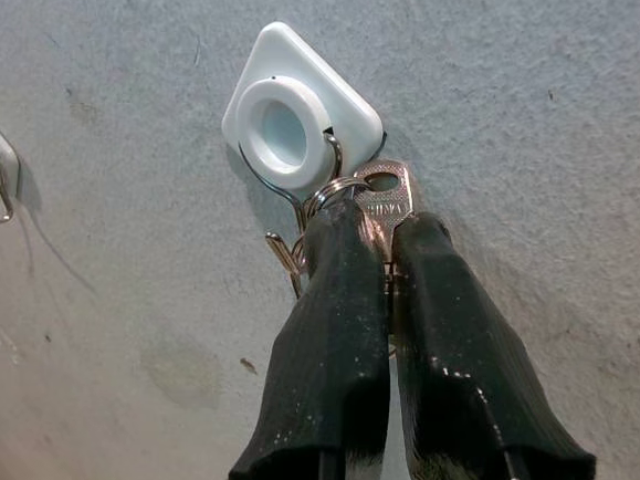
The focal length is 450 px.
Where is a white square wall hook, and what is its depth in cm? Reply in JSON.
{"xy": [291, 96], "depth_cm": 11.6}
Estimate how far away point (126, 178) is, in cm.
18.9
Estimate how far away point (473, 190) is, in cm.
10.8
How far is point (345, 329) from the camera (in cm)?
6.3
